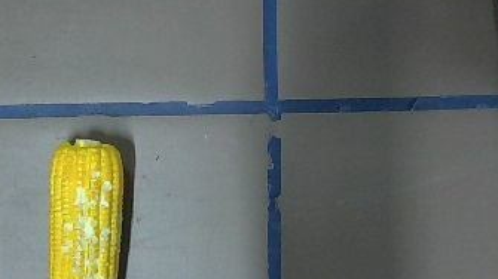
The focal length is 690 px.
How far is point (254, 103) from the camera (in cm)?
50.6
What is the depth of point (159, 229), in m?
0.52
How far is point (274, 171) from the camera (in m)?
0.51
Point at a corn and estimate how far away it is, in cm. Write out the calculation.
Pixel: (88, 165)
Endpoints: (51, 264), (117, 265)
Size in the image = sqrt((117 - 51)**2 + (265 - 264)**2) = 66 px
Physical size ~ 4.7 cm
Distance = focal length * physical size / size in the image = 690 * 4.7 / 66 = 49.1 cm
